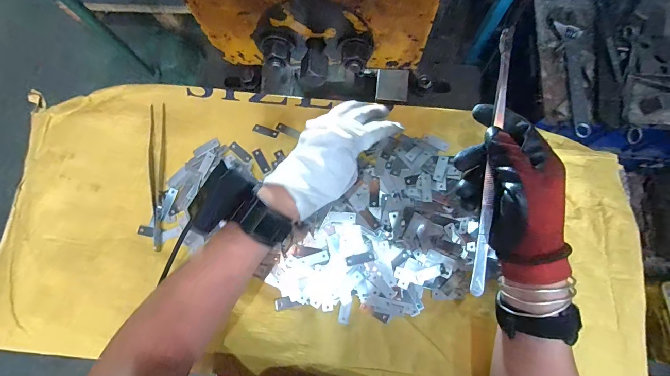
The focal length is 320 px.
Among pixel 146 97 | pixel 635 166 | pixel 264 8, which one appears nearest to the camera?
pixel 264 8

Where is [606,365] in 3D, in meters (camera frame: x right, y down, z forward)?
(0.299, 0.196, 0.339)

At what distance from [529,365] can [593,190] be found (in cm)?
22.3

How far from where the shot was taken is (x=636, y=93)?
62.6cm

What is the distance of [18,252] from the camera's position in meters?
0.393

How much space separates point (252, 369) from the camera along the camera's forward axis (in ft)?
1.164

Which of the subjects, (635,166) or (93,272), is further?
(635,166)

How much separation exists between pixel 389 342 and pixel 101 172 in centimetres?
40.9

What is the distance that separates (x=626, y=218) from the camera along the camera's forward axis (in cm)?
35.2

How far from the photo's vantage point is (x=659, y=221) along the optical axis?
1032mm

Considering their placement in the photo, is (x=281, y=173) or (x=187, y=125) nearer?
(x=281, y=173)

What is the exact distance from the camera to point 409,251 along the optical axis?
37.6 centimetres

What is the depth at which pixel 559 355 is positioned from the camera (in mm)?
270

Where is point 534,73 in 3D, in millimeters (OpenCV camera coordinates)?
(431, -246, 680)

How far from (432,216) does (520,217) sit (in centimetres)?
13.0

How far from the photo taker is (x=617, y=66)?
63.1cm

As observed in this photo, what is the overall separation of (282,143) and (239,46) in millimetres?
174

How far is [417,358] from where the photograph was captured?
344mm

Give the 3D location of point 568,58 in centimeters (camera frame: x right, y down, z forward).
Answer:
(48.6, -26.9, 65.5)

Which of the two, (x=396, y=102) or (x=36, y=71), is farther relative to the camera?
(x=36, y=71)

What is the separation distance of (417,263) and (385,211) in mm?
71

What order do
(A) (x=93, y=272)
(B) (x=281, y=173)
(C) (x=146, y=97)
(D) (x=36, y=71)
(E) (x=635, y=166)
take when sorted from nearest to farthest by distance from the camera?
(B) (x=281, y=173), (A) (x=93, y=272), (C) (x=146, y=97), (E) (x=635, y=166), (D) (x=36, y=71)

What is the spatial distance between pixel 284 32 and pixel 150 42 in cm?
124.8
